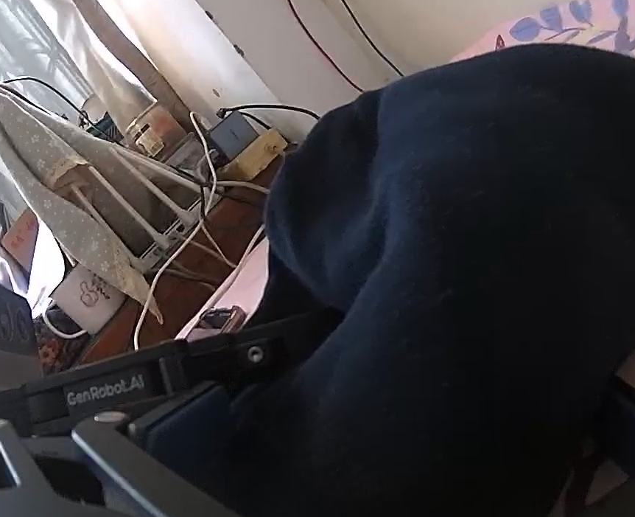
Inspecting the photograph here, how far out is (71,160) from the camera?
0.609m

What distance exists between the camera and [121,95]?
38.51 inches

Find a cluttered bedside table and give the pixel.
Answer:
(160, 195)

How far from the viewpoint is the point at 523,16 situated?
52.5cm

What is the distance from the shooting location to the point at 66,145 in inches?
24.32

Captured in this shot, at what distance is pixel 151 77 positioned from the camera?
36.09 inches

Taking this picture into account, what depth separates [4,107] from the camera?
1.915ft

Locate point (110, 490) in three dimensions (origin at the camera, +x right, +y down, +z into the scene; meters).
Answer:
(-0.034, 0.035, 0.077)

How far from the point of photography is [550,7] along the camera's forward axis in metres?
0.491

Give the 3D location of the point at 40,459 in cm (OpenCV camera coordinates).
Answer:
(-4.8, 3.2, 8.0)

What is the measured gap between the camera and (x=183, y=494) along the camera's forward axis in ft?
0.234

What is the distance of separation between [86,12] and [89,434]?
41.20 inches
